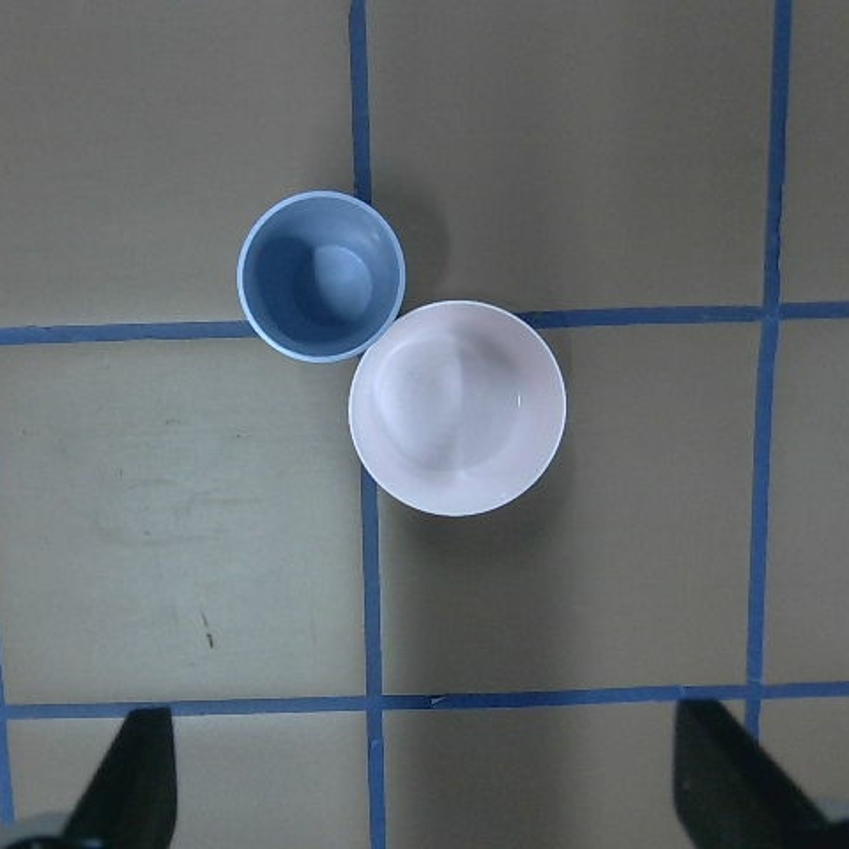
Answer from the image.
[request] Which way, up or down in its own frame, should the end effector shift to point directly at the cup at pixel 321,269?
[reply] up
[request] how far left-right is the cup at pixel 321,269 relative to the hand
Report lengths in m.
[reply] left 0.035 metres
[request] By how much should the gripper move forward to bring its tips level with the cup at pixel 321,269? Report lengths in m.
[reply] 0.337 metres
